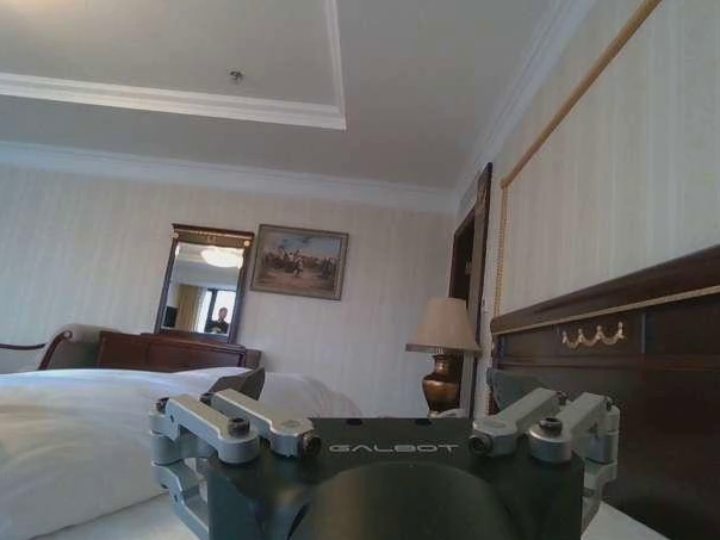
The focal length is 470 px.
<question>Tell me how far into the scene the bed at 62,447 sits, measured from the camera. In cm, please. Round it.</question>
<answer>78 centimeters</answer>
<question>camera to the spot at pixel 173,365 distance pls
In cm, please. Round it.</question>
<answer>349 centimeters</answer>
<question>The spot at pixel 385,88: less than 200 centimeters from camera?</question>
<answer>No</answer>
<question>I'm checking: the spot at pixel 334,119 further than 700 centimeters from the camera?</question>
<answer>No</answer>
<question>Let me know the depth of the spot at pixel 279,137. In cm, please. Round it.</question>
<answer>356 centimeters</answer>
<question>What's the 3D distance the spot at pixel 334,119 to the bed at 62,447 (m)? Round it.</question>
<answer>2.87 meters</answer>
